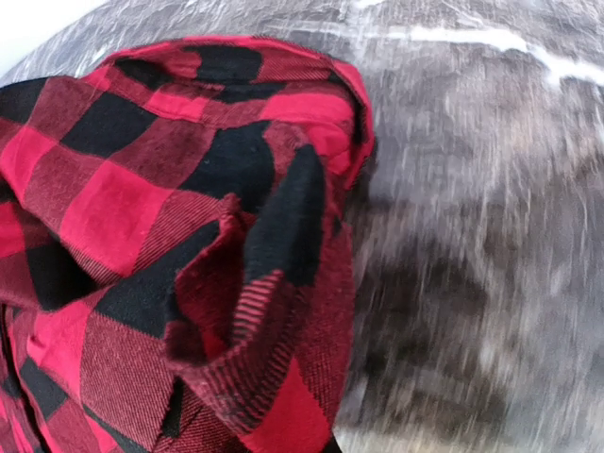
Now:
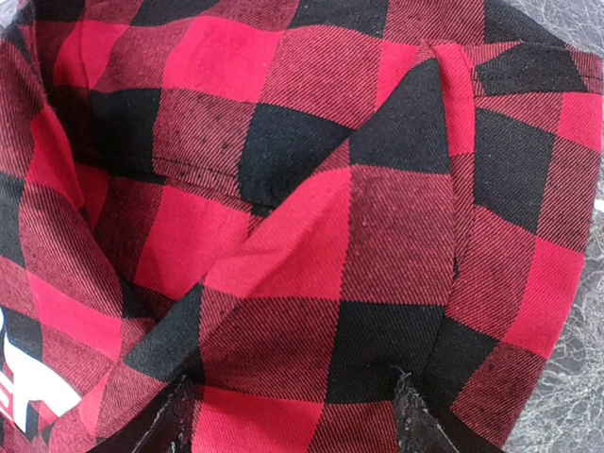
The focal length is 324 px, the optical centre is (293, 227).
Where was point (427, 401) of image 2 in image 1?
on the gripper
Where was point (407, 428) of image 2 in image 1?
on the gripper
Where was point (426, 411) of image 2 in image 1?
on the gripper
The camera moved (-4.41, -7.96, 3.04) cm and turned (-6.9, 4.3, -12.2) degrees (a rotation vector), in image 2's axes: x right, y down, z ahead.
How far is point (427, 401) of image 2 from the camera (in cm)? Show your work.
Match in image 1: it moves with the camera, so can't triangulate
Estimated depth ≈ 7.2 cm
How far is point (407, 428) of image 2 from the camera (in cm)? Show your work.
Match in image 1: it moves with the camera, so can't triangulate
Estimated depth ≈ 7.9 cm
